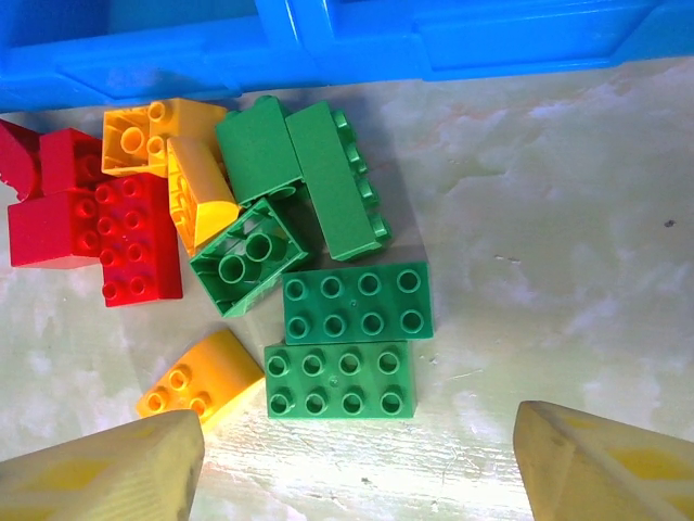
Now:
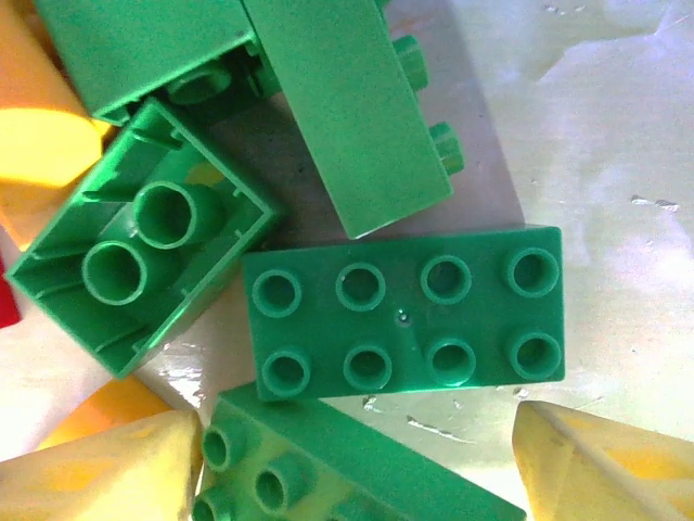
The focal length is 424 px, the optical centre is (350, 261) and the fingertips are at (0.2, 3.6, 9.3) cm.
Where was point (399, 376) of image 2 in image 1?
[348, 330]
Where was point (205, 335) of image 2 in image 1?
[266, 316]
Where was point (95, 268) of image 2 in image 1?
[224, 266]
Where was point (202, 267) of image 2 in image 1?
[269, 273]
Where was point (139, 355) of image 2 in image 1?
[234, 308]
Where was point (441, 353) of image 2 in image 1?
[368, 319]
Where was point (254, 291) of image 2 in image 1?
[285, 288]
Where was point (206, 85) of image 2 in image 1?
[284, 192]
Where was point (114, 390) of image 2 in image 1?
[220, 335]
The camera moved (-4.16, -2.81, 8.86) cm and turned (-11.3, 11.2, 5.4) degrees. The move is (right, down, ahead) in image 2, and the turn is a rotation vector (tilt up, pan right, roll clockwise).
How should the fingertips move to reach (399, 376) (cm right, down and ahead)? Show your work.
In image 1: (348, 330)
Lens distortion: small
Without the rotation = (348, 330) rotated by (11.3, -11.2, -5.4) degrees = (267, 250)
Disparity in x = 267 - 399 = -132 px
Pixels from centre = 267 - 350 = -83 px
Depth = (focal length * move right - pixels from centre * move ahead) / disparity = (424 * (-4.16) - (-83) * 8.86) / (-132) = (-1763.84 - (-735.38)) / (-132) = -1028.46 / (-132) = 7.8 cm
Right of the camera = (x - centre x) * depth / focal length = (399 - 350) * 7.8 / 424 = 0.9 cm
Down from the camera = (y - centre y) * depth / focal length = (376 - 261) * 7.8 / 424 = 2.1 cm
From the fingertips = (right, down, depth) - fingertips = (0.9, 2.1, 7.8) - (0.2, 3.6, 9.3) = (0.7, -1.5, -1.5) cm
Between the fingers? no
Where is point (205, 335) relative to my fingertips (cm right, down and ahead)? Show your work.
In image 1: (266, 316)
Lens distortion: small
Without the rotation = (266, 316) rotated by (11.3, -11.2, -5.4) degrees = (178, 245)
Disparity in y = 245 - 335 = -90 px
Pixels from centre = 245 - 261 = -16 px
Depth = (focal length * move down - pixels from centre * move ahead) / disparity = (424 * (-2.81) - (-16) * 8.86) / (-90) = (-1191.44 - (-141.76)) / (-90) = -1049.68 / (-90) = 11.7 cm
Right of the camera = (x - centre x) * depth / focal length = (205 - 350) * 11.7 / 424 = -4.0 cm
Down from the camera = (y - centre y) * depth / focal length = (335 - 261) * 11.7 / 424 = 2.0 cm
From the fingertips = (right, down, depth) - fingertips = (-4.0, 2.0, 11.7) - (0.2, 3.6, 9.3) = (-4.2, -1.6, 2.4) cm
Between the fingers? no
